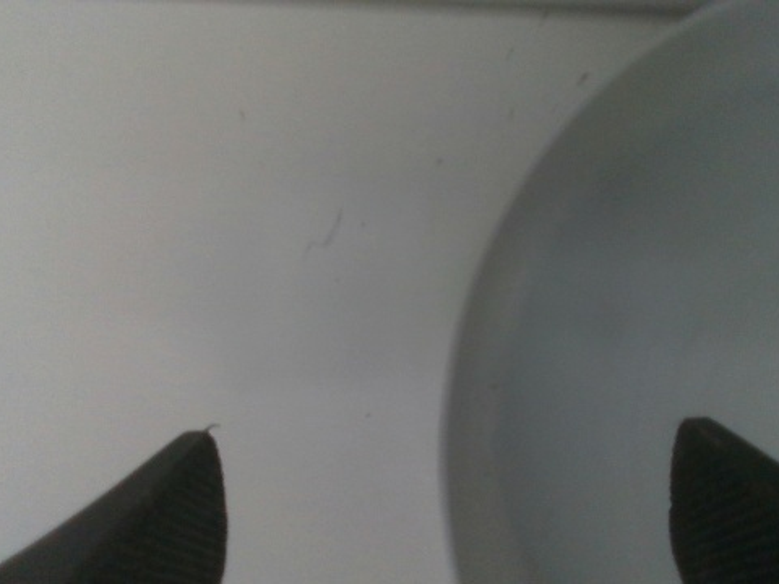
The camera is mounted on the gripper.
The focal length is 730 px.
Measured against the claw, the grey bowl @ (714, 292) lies right.
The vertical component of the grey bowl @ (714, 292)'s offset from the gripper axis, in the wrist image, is one centimetre up.
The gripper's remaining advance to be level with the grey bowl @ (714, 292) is five centimetres.
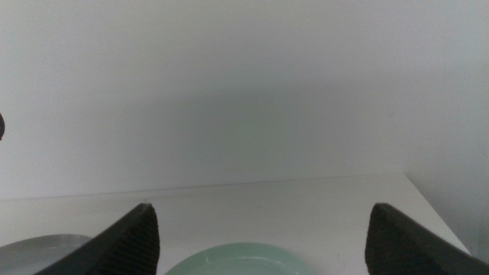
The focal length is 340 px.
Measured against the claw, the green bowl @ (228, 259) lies left.
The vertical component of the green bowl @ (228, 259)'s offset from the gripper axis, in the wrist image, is twenty-two centimetres down.
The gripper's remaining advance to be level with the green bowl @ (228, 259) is twenty-six centimetres.
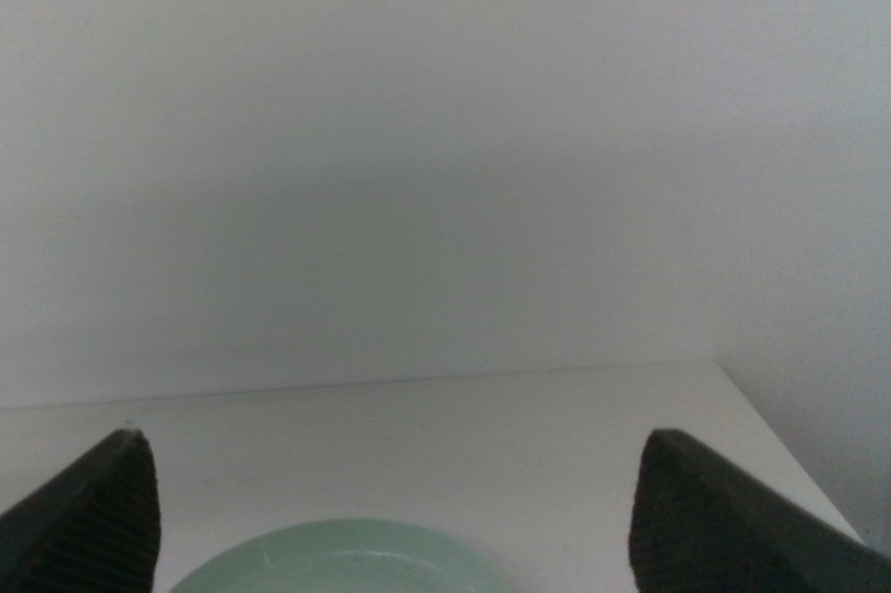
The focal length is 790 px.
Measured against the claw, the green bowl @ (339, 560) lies left.
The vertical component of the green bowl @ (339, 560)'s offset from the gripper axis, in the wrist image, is twenty-two centimetres down.
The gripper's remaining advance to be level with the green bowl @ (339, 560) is twenty-six centimetres.
